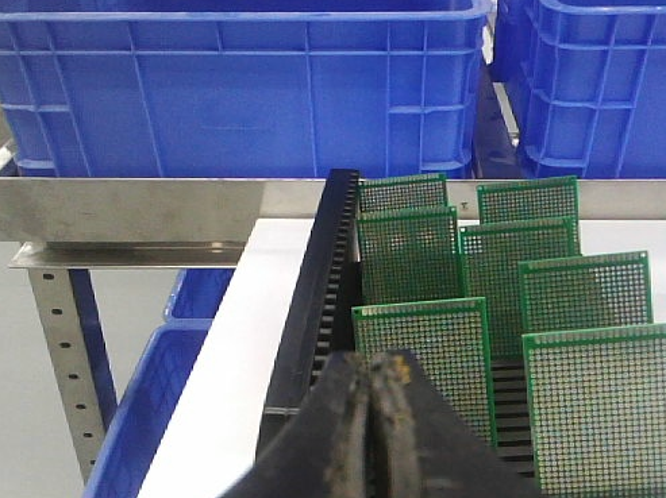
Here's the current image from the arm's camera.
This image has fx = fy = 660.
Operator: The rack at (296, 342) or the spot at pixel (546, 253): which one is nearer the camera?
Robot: rack at (296, 342)
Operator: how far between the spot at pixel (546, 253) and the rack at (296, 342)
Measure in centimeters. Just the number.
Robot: 15.9
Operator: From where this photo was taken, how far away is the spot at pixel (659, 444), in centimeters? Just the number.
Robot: 26.6
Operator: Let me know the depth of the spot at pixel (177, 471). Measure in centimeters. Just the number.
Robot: 34.4
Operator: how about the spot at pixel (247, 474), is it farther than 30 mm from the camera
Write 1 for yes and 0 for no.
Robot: 1
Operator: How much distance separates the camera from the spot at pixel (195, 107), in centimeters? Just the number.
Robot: 56.7
